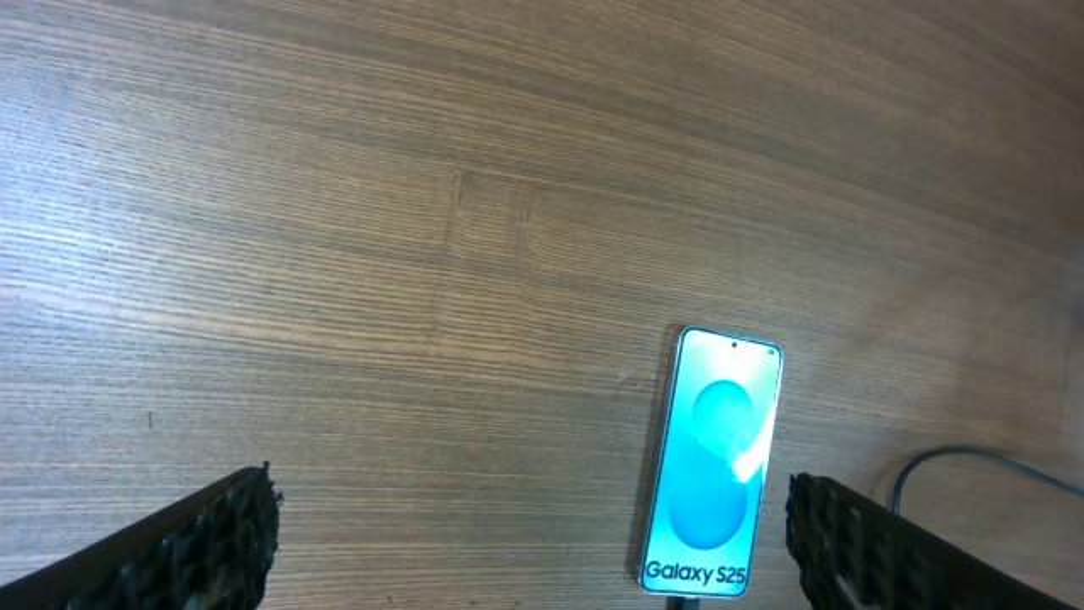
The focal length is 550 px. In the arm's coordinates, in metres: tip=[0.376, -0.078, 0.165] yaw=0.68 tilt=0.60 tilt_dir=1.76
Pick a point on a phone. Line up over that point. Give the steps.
Phone: at (729, 366)
Going straight down, the gripper lands at: (425, 397)
Offset right in the picture: about 0.168 m
Offset up in the picture: about 0.015 m
Picture right, in the arm's axes = (cos(yaw), sin(yaw)) = (cos(0.68), sin(0.68)) = (0.778, 0.629)
Picture up, in the arm's axes = (-sin(yaw), cos(yaw)) = (-0.629, 0.778)
Move = offset right * picture right + offset up * picture up = 0.168 * (0.778, 0.629) + 0.015 * (-0.629, 0.778) = (0.121, 0.117) m
Target = tip + move = (0.376, -0.078) + (0.121, 0.117) = (0.497, 0.039) m
Distance to move = sqrt(0.121^2 + 0.117^2) = 0.168 m
Already lined up (within 0.02 m)? 0.168 >= 0.02, so no
